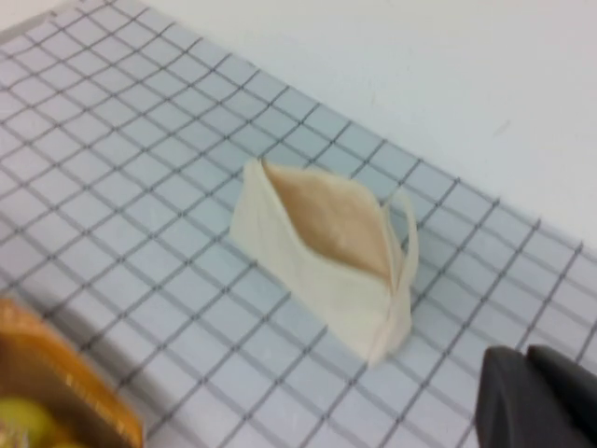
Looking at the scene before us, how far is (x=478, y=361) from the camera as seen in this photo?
52.0 cm

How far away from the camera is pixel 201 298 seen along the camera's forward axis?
538 millimetres

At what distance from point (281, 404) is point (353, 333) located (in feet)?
0.280

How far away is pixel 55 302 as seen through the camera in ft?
1.754

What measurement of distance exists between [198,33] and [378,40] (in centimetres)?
32.5

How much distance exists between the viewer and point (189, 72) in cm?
78.1

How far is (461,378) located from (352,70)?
14.30 inches

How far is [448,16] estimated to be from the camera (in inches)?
21.34

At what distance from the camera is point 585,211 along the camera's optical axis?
22.91 inches

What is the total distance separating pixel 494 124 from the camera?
1.915ft

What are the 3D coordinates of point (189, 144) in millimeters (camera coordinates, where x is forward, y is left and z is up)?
(696, 131, 113)

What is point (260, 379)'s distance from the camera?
0.489 metres

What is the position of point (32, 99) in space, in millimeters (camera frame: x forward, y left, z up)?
(716, 332, 172)

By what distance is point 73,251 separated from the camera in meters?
0.578

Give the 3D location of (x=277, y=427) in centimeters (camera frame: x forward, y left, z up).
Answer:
(46.3, 1.6, -15.6)

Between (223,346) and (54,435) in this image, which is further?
(223,346)

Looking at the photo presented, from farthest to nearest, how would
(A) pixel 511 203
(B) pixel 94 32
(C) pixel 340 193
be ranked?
(B) pixel 94 32
(A) pixel 511 203
(C) pixel 340 193

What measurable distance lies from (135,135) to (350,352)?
382 millimetres

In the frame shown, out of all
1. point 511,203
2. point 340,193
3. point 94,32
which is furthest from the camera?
point 94,32

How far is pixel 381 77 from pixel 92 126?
13.91 inches

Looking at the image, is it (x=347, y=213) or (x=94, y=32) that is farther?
(x=94, y=32)

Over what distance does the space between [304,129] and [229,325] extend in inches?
12.24
